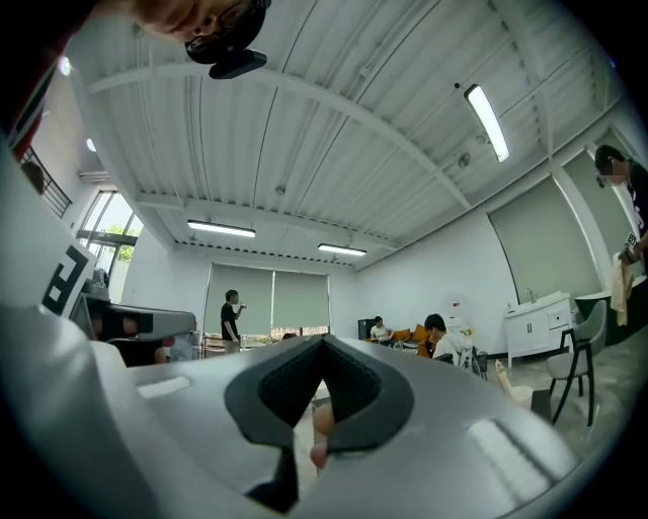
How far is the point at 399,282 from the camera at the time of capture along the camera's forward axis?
3584 millimetres

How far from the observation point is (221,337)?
10.182 feet

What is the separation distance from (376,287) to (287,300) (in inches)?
101.47

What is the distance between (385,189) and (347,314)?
372.0 centimetres

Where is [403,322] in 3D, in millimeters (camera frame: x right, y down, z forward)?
(1918, 1516, 3278)

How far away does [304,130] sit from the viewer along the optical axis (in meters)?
1.272

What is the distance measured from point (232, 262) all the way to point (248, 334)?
6.332ft

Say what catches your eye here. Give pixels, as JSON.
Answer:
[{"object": "cup", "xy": [516, 392]}]

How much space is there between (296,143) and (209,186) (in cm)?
137.1

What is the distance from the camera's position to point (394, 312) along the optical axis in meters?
3.565

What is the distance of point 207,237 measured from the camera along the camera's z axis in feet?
9.722

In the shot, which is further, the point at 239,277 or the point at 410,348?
the point at 239,277

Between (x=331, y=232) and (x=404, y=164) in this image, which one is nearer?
(x=404, y=164)

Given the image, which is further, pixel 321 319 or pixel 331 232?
pixel 321 319

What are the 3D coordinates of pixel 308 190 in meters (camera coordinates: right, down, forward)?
(-0.220, -0.997, 2.063)

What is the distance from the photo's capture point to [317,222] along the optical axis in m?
2.748

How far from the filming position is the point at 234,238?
10.238 ft

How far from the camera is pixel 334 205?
7.842ft
